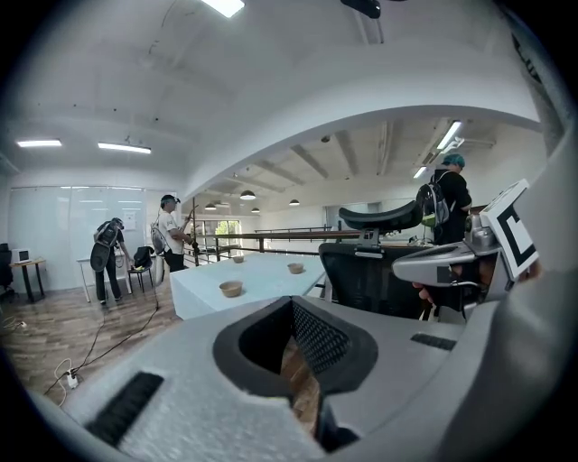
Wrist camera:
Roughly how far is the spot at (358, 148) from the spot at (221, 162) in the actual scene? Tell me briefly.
About 4.18 m.
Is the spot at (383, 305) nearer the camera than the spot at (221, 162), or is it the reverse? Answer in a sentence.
The spot at (383, 305) is closer.
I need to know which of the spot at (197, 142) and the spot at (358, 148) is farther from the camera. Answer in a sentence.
My answer is the spot at (358, 148).
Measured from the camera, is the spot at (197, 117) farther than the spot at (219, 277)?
yes
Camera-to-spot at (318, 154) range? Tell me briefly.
About 4.60 m from the camera.
